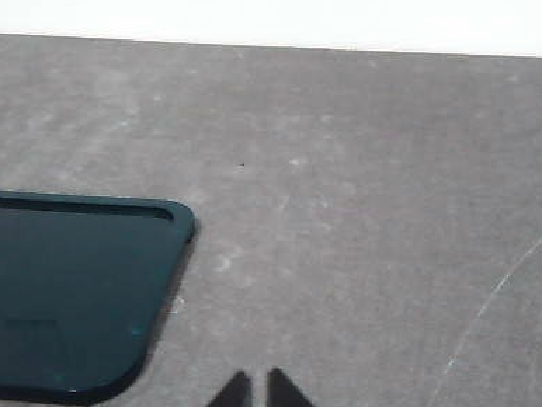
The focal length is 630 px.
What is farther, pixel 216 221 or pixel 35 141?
pixel 35 141

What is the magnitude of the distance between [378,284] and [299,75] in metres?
0.338

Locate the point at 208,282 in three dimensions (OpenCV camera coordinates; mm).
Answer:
(-34, 43, 340)

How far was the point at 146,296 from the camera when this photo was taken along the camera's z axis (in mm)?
322

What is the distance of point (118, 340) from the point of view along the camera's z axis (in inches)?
11.52

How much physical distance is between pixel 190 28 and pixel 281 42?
102 millimetres

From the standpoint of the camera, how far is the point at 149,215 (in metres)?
0.393

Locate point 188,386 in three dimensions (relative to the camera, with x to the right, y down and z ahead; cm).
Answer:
(-3.6, 8.1, 27.4)

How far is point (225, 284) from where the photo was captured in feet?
1.113

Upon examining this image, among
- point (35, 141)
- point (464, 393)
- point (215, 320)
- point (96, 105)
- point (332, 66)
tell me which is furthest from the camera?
point (332, 66)

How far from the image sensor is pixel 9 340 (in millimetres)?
292

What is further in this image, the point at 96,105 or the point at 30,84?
the point at 30,84

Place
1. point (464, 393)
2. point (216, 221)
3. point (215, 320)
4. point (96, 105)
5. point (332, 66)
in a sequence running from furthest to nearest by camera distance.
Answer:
point (332, 66), point (96, 105), point (216, 221), point (215, 320), point (464, 393)

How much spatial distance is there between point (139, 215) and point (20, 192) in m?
0.084

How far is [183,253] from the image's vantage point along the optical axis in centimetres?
36.1

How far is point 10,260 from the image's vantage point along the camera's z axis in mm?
350

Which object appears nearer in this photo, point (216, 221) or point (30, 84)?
point (216, 221)

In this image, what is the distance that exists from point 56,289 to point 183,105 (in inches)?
10.56

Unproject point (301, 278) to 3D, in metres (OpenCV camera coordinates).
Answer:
(0.017, 0.041, 0.345)

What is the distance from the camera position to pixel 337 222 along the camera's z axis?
0.396 meters

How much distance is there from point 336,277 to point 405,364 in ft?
0.233

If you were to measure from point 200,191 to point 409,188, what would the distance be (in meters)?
0.142

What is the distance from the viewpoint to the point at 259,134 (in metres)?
0.510
